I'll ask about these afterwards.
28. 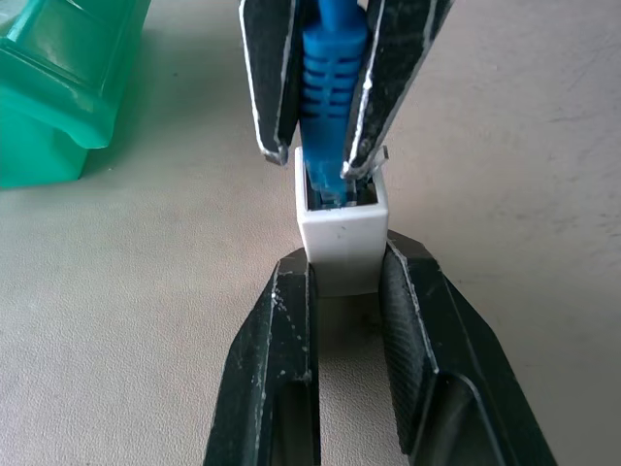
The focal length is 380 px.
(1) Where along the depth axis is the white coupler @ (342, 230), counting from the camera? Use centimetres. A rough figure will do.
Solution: 8
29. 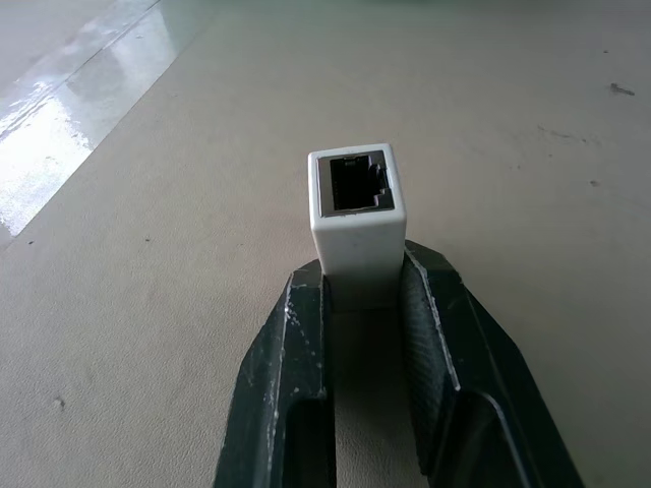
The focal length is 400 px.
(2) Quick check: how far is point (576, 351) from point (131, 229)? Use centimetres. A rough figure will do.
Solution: 12
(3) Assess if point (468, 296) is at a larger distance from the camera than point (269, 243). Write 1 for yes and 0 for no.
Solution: 0
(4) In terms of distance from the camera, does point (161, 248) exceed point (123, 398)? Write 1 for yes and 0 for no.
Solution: 1
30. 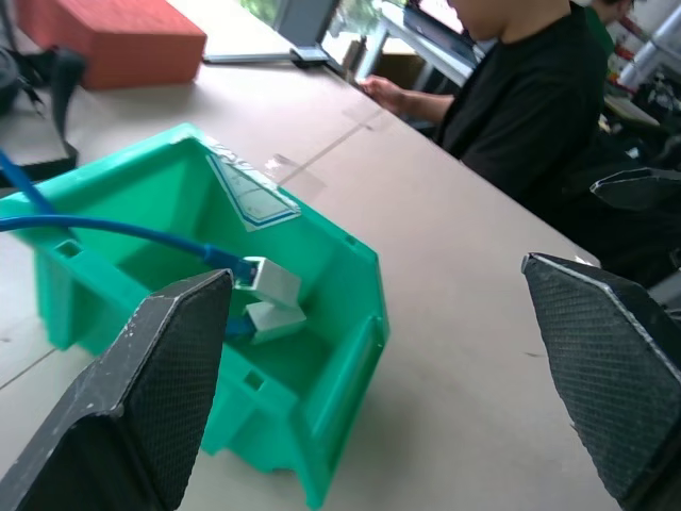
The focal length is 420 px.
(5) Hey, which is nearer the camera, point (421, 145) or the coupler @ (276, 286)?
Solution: coupler @ (276, 286)
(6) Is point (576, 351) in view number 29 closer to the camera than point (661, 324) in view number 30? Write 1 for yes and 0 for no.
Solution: 0
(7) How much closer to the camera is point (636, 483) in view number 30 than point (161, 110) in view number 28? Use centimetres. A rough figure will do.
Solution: 8
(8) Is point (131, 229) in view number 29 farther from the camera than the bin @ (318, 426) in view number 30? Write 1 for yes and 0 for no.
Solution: 0
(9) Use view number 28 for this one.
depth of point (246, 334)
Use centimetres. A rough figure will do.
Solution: 7
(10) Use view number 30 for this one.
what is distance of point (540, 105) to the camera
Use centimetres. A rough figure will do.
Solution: 71
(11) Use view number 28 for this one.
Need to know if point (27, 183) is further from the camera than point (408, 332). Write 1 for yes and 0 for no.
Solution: 1
